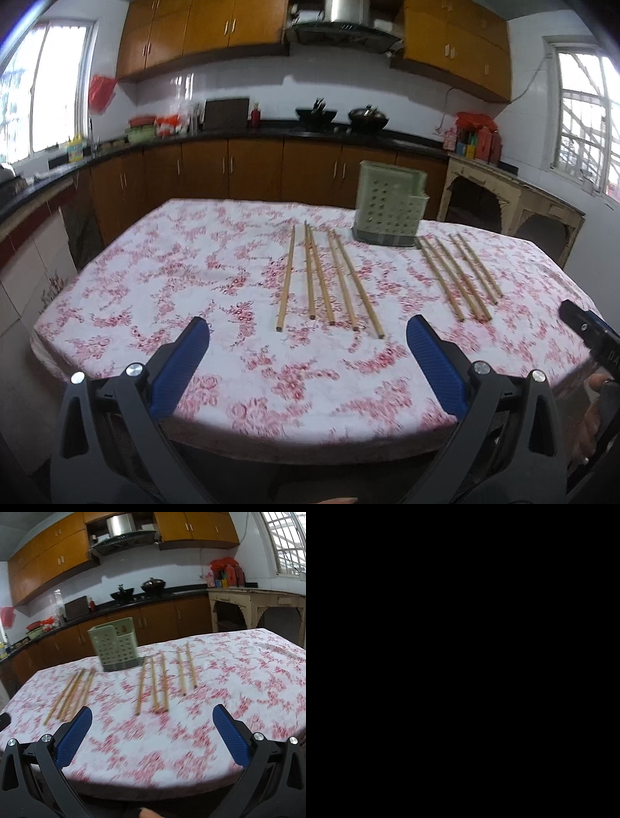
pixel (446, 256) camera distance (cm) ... 43
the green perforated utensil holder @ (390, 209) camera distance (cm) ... 42
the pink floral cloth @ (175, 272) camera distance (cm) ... 32
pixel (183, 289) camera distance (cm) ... 30
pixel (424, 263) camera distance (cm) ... 41
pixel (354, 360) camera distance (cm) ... 23
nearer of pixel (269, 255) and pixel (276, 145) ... pixel (269, 255)
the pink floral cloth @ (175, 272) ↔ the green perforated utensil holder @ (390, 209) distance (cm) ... 38
